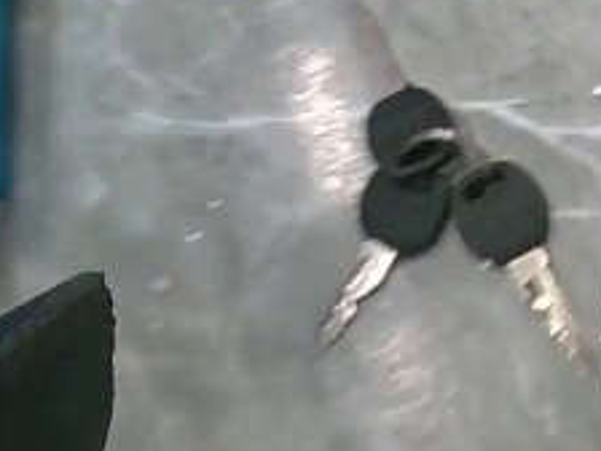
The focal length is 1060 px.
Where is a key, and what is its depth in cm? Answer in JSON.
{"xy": [500, 210], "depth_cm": 25.4}
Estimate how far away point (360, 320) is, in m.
0.264
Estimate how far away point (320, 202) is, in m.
0.274
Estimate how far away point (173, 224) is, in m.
0.287
